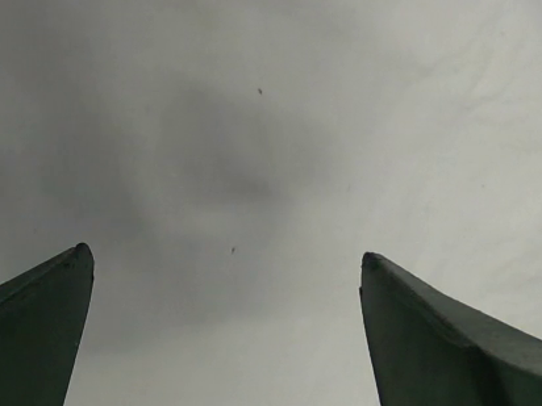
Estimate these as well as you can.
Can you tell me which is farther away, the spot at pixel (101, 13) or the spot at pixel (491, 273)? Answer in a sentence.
That's the spot at pixel (491, 273).
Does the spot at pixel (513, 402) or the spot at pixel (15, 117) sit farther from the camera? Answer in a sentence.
I'd go with the spot at pixel (15, 117).
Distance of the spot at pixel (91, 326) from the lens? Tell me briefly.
193 mm, roughly.
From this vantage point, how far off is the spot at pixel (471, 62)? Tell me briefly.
Somewhere near 235 mm.
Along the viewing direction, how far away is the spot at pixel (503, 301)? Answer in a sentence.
It's about 345 mm away.
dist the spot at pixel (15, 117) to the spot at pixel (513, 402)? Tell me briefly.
approx 145 mm
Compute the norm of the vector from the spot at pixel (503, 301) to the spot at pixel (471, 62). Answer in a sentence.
That's roughly 180 mm.
